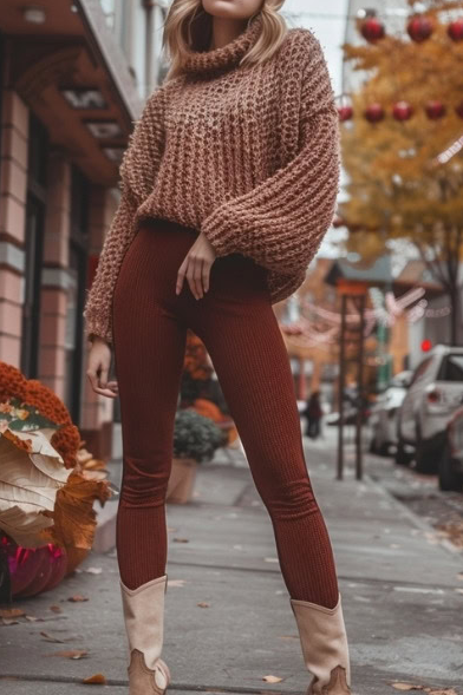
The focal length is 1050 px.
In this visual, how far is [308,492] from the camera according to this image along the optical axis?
254 cm

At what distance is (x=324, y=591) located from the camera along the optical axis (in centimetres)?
249

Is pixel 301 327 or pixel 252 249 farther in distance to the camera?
pixel 301 327

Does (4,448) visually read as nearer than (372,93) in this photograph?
Yes

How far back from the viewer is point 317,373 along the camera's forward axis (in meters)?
75.1

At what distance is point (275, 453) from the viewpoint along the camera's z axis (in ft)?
8.20

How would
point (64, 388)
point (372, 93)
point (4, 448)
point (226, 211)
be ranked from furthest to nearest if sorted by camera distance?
1. point (372, 93)
2. point (64, 388)
3. point (4, 448)
4. point (226, 211)

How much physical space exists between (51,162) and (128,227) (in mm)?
8363

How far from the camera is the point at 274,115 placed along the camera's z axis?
260 centimetres

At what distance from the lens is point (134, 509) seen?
2.64 metres

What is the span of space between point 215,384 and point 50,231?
3.08 meters

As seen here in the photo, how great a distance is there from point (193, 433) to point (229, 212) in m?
5.77

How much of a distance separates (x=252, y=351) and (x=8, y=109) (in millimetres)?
6490

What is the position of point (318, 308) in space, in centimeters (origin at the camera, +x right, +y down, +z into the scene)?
(415, -187, 5025)

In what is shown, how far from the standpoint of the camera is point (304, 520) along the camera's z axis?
8.23 feet

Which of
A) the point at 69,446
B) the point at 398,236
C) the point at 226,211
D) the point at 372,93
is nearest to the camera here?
the point at 226,211

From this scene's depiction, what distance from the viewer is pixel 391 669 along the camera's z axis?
339cm

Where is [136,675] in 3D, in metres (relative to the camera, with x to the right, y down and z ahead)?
(-0.23, 0.80, 2.57)

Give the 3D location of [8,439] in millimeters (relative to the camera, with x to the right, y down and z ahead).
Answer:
(-615, 254, 2901)

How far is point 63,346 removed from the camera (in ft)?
36.4

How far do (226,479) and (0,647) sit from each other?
753cm

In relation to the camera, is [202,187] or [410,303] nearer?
[202,187]

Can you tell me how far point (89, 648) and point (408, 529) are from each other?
4.75 meters
